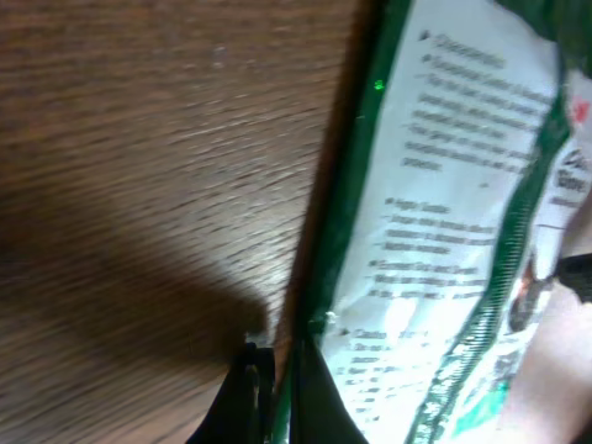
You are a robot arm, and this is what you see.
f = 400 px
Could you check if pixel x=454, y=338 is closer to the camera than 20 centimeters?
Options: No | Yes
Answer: Yes
